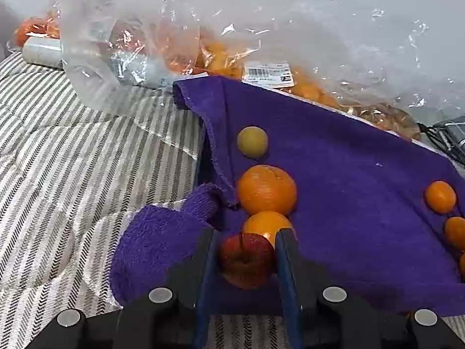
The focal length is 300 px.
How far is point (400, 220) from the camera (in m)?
0.263
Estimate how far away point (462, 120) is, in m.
0.439
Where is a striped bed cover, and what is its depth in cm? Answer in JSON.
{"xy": [3, 192], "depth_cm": 15.2}
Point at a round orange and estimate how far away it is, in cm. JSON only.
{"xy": [266, 222], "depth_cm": 17.1}
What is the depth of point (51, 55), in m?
0.261
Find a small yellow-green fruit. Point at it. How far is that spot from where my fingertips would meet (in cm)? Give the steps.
Where the fingertips would meet: at (245, 238), depth ≈ 13.1 cm
Small yellow-green fruit: at (251, 141), depth ≈ 24.6 cm
Ahead = object depth − fingertip depth = 24.6 − 13.1 = 11.5 cm
Right of the fingertips ≈ 0.5 cm
Down from the fingertips ≈ -4.9 cm
Straight-line distance = √(ahead² + right² + down²) = √(11.5² + 0.5² + (-4.9)²) = 12.5 cm
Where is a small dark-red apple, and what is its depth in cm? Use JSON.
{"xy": [247, 260], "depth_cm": 10.5}
